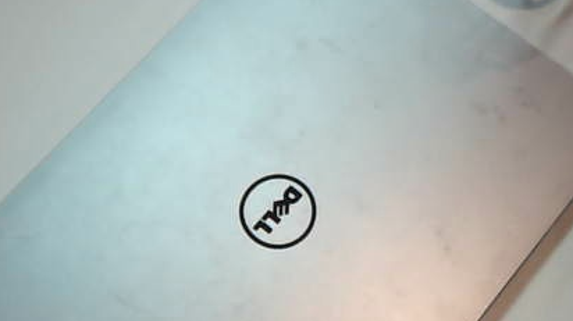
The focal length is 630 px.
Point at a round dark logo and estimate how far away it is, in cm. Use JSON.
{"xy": [278, 209], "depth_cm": 32.8}
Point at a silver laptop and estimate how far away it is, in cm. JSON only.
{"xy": [251, 257], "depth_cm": 32.2}
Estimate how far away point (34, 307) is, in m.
0.317
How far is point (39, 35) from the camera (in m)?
0.376
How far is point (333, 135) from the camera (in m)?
0.337
